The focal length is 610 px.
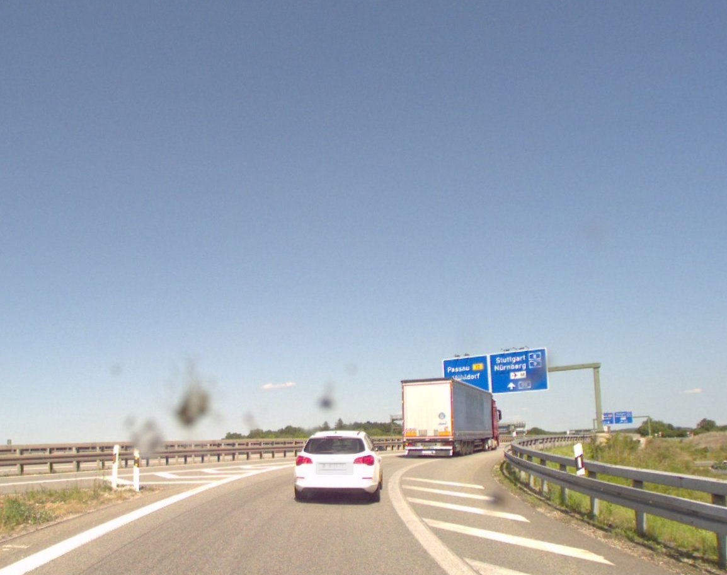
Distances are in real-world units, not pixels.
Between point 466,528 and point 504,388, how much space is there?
5734 centimetres

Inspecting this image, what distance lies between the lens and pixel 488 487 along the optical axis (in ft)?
53.8

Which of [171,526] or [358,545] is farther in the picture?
[171,526]

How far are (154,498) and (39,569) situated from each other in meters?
6.64

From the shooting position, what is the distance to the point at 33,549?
21.0 ft

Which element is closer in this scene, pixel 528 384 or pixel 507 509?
pixel 507 509

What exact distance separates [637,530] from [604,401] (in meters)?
55.3

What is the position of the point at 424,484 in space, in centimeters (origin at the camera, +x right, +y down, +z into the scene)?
(164, 521, 1664)

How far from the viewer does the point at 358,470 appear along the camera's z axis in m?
11.5

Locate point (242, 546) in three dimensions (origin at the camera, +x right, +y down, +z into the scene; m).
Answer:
(-1.49, 3.21, 7.28)

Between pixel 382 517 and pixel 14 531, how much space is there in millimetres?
6008

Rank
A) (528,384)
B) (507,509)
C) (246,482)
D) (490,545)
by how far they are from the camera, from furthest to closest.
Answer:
(528,384)
(246,482)
(507,509)
(490,545)

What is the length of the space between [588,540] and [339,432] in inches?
200

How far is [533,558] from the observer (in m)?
7.36

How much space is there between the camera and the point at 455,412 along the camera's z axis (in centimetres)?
3222

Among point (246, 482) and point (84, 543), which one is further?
point (246, 482)

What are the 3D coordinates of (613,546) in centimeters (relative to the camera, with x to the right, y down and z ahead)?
(329, 342, 860)

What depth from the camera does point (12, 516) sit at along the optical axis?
842 cm

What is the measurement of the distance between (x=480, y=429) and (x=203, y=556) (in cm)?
3391

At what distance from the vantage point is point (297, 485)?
37.4ft

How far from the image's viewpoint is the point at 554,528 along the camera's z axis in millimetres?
9766

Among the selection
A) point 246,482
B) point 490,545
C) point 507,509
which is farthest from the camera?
point 246,482

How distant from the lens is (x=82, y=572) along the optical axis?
553 cm
